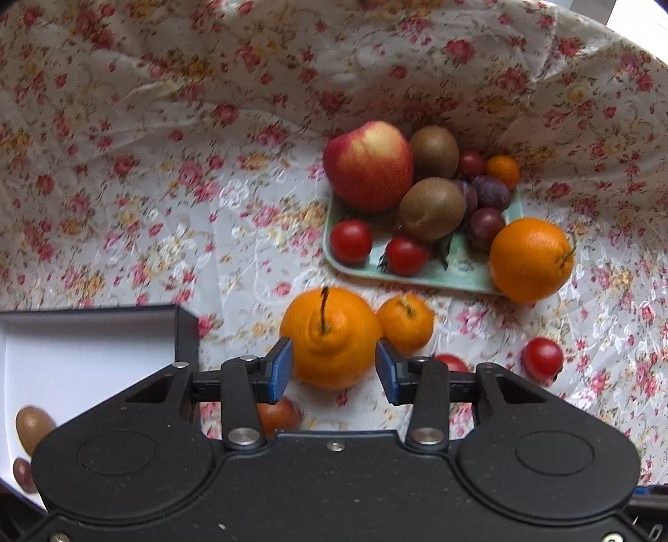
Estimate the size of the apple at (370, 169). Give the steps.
Real span ≈ 7.0 cm
Edge pixels: (332, 188), (411, 150)
Span in the image = √((411 − 332)² + (188 − 150)²) = 88 px
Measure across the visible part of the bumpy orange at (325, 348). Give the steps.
Real span ≈ 6.5 cm
Edge pixels: (315, 386), (342, 288)
Span in the image = √((342 − 315)² + (386 − 288)²) = 102 px
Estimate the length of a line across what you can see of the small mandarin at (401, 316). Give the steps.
Real span ≈ 4.3 cm
Edge pixels: (386, 300), (427, 343)
Span in the image = √((427 − 386)² + (343 − 300)²) = 59 px
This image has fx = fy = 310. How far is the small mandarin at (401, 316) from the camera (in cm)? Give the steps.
Depth = focal length × real span / span in the image = 310 × 4.3 / 59 = 22.6 cm
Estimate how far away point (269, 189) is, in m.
0.292
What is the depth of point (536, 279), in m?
0.186
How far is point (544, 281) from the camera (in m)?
0.184
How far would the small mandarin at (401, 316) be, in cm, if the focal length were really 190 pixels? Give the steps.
Depth = focal length × real span / span in the image = 190 × 4.3 / 59 = 13.8 cm
